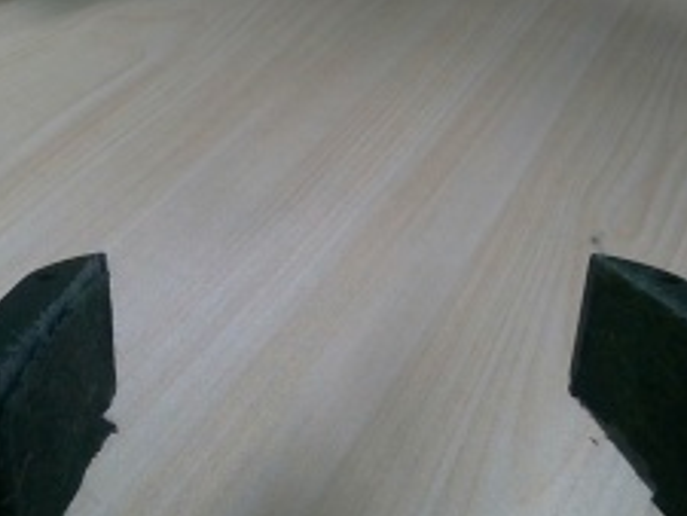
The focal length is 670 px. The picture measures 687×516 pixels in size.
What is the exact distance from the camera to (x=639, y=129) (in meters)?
0.247

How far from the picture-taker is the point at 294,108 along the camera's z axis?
0.706 ft

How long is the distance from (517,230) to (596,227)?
0.089ft

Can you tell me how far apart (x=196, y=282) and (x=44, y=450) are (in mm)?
98

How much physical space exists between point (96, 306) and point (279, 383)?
0.075 m

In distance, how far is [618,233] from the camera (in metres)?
0.212

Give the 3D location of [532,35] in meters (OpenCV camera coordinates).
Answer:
(0.074, -0.089, 0.269)

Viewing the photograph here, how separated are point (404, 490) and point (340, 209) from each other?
0.081 meters

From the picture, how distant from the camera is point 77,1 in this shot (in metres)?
0.225

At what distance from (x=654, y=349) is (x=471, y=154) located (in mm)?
143

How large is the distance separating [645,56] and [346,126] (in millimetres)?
141

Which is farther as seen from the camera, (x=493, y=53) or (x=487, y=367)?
(x=493, y=53)

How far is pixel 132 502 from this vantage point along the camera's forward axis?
134mm

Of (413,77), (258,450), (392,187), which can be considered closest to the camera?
(258,450)

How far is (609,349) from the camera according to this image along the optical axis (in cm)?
9.3

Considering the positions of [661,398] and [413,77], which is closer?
[661,398]

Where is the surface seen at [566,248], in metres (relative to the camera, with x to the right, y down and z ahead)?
(0.066, -0.003, 0.204)

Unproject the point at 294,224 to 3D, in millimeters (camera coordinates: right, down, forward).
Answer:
(-14, -9, 187)

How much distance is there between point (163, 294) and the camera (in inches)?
6.47

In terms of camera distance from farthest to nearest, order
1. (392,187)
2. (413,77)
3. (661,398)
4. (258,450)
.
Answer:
(413,77)
(392,187)
(258,450)
(661,398)

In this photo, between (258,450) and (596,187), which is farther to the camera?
(596,187)

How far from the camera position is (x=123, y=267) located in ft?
0.546

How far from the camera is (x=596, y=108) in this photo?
0.249 m
